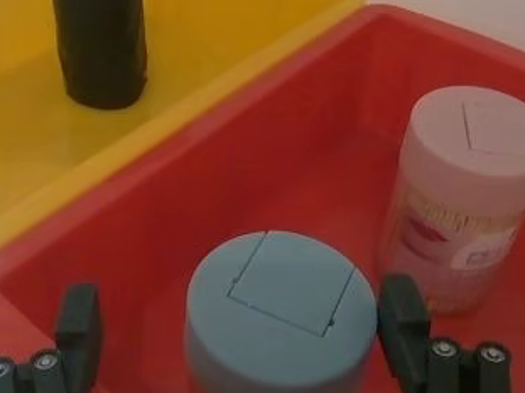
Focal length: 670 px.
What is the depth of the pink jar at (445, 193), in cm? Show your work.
True size ≈ 4.6 cm
Edges: (397, 174), (520, 223)
Size in pixels = √((520 - 397)² + (223 - 174)²) = 132 px
Distance = focal length · true size / size in pixels = 670 · 4.6 / 132 = 23.3 cm
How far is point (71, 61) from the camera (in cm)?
36.5
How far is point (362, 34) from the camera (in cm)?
33.0
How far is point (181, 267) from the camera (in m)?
0.285
